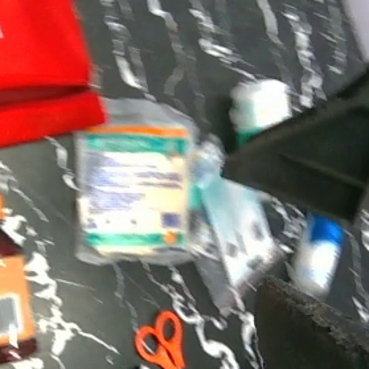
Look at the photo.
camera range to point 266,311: 13.8 centimetres
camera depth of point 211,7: 49.2 centimetres
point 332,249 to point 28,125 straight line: 31.0 centimetres
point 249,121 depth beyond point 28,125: 12.3 centimetres
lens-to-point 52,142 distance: 36.0 centimetres
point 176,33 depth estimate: 45.7 centimetres
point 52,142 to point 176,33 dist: 16.2 centimetres
